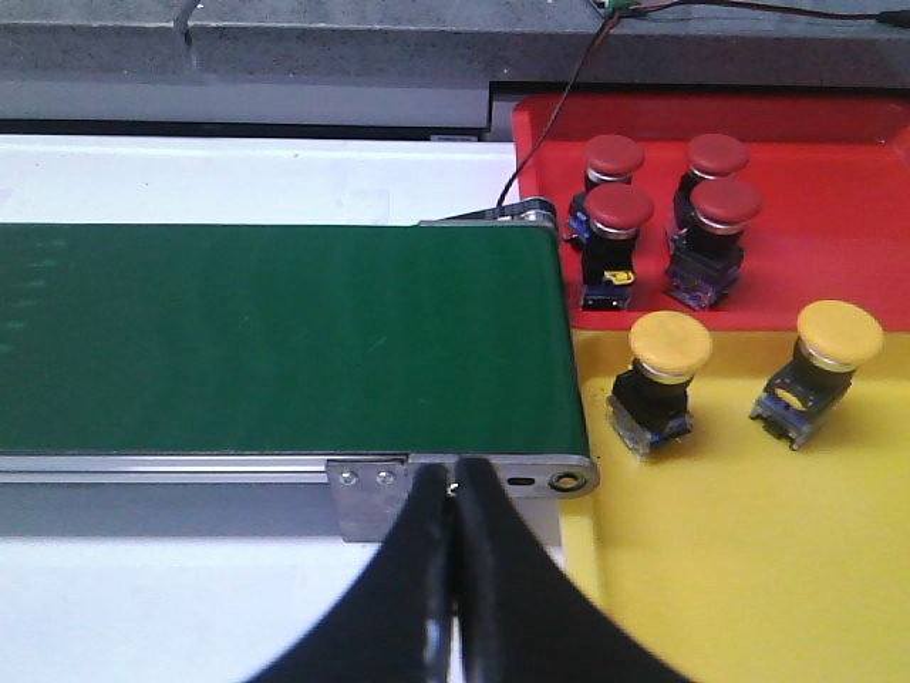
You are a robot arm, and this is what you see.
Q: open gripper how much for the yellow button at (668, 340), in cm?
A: ~3.6 centimeters
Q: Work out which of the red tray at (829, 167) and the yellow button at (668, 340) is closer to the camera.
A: The yellow button
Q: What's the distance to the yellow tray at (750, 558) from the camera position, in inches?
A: ~13.0 inches
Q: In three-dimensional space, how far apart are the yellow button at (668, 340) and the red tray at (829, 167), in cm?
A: ~32.4 centimeters
